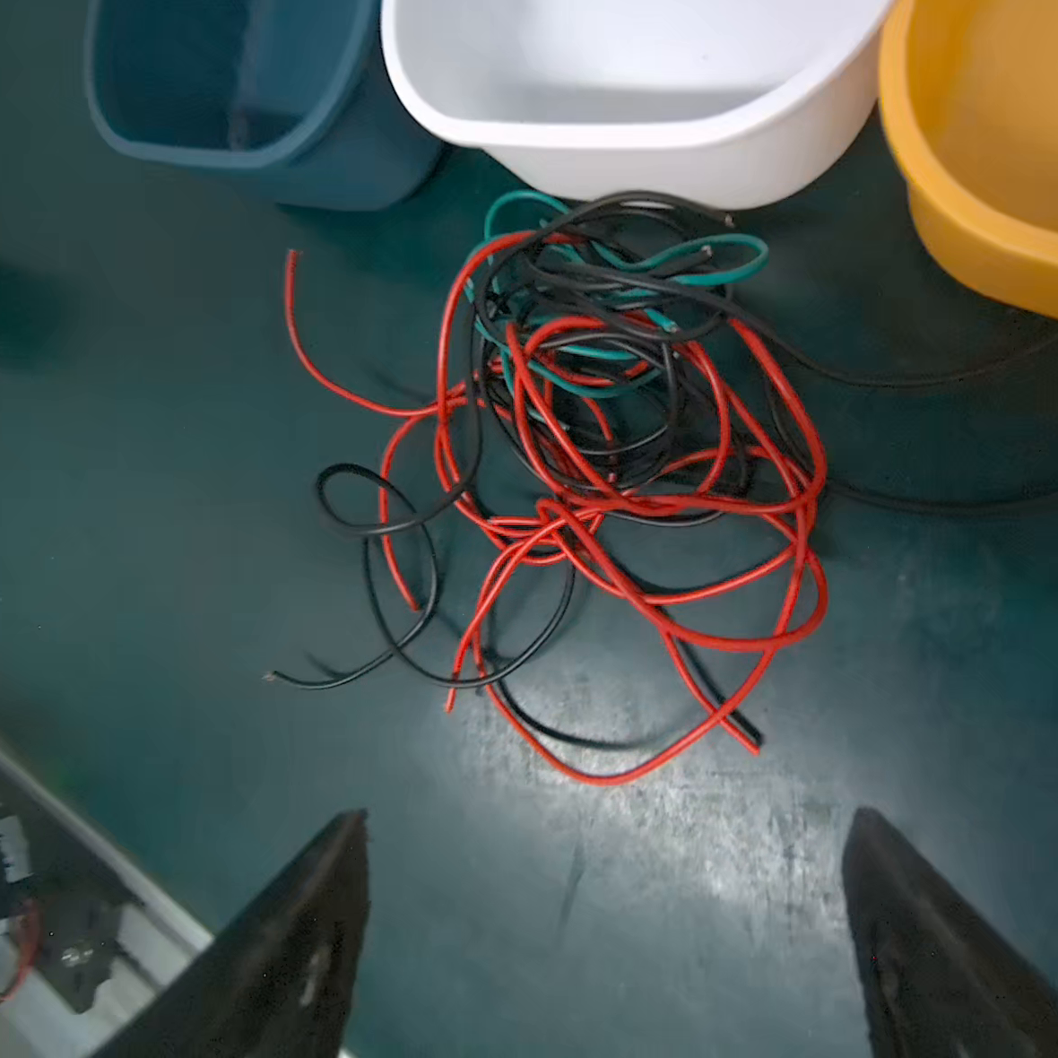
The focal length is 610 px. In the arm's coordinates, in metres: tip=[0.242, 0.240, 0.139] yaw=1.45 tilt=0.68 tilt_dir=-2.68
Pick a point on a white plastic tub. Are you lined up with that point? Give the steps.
White plastic tub: pixel (686, 88)
Going straight down, the gripper lands at: (746, 689)
Offset right in the picture ≈ -0.017 m
Offset up in the picture ≈ 0.203 m
Picture right, in the arm's axes = (cos(yaw), sin(yaw)) = (cos(1.45), sin(1.45)) = (0.121, 0.993)
Picture up, in the arm's axes = (-sin(yaw), cos(yaw)) = (-0.993, 0.121)
Move = offset right × picture right + offset up × picture up = -0.017 × (0.121, 0.993) + 0.203 × (-0.993, 0.121) = (-0.204, 0.008) m
Target = tip + move = (0.242, 0.240) + (-0.204, 0.008) = (0.038, 0.248) m
Length of the move = √((-0.204)² + 0.008²) = 0.204 m
Lined up (within 0.02 m)? 0.204 ≥ 0.02, so no
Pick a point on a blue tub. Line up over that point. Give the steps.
Blue tub: pixel (238, 81)
Going straight down, the gripper lands at: (746, 689)
Offset right in the picture ≈ -0.248 m
Offset up in the picture ≈ 0.269 m
Picture right, in the arm's axes = (cos(yaw), sin(yaw)) = (cos(1.45), sin(1.45)) = (0.121, 0.993)
Picture up, in the arm's axes = (-sin(yaw), cos(yaw)) = (-0.993, 0.121)
Move = offset right × picture right + offset up × picture up = -0.248 × (0.121, 0.993) + 0.269 × (-0.993, 0.121) = (-0.297, -0.214) m
Target = tip + move = (0.242, 0.240) + (-0.297, -0.214) = (-0.055, 0.026) m
Length of the move = √((-0.297)² + (-0.214)²) = 0.366 m
Lined up before the move (within 0.02 m)? 0.366 ≥ 0.02, so no
